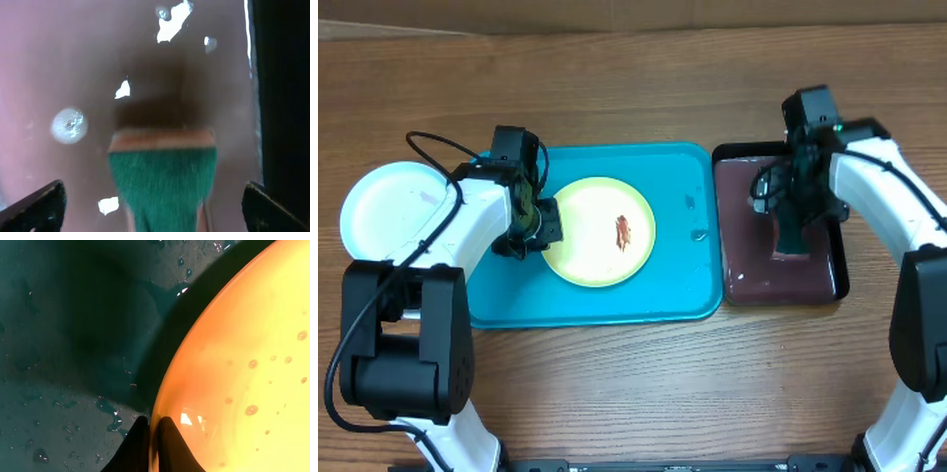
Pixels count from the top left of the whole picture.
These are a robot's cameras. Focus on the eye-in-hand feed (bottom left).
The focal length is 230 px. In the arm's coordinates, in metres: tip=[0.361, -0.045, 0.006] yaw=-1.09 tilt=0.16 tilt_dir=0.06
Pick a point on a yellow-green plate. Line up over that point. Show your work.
Yellow-green plate: pixel (263, 361)
Going straight down, the gripper lands at: (150, 412)
Gap right in the image ≈ 0.048 m
Gap up in the image ≈ 0.028 m
Image right, in the arm's axes = (cos(yaw), sin(yaw)) = (cos(-1.09), sin(-1.09)) = (0.462, -0.887)
Image up, in the arm's axes = (-sin(yaw), cos(yaw)) = (0.887, 0.462)
Move = gap right × image right + gap up × image up = 0.048 × (0.462, -0.887) + 0.028 × (0.887, 0.462) = (0.047, -0.030) m
Goal = tip + move = (0.361, -0.045) + (0.047, -0.030) = (0.408, -0.075) m
Distance to move = √(0.047² + (-0.030)²) = 0.056 m
Lined up already (within 0.02 m)? 0.056 ≥ 0.02, so no
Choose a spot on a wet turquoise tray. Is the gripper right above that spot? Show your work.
Wet turquoise tray: pixel (13, 327)
Going straight down, the gripper lands at: (150, 412)
Gap right in the image ≈ -0.055 m
Gap up in the image ≈ 0.041 m
Image right, in the arm's axes = (cos(yaw), sin(yaw)) = (cos(-1.09), sin(-1.09)) = (0.462, -0.887)
Image up, in the arm's axes = (-sin(yaw), cos(yaw)) = (0.887, 0.462)
Move = gap right × image right + gap up × image up = -0.055 × (0.462, -0.887) + 0.041 × (0.887, 0.462) = (0.011, 0.068) m
Goal = tip + move = (0.361, -0.045) + (0.011, 0.068) = (0.372, 0.023) m
Distance to move = √(0.011² + 0.068²) = 0.069 m
Lined up (within 0.02 m)? 0.069 ≥ 0.02, so no
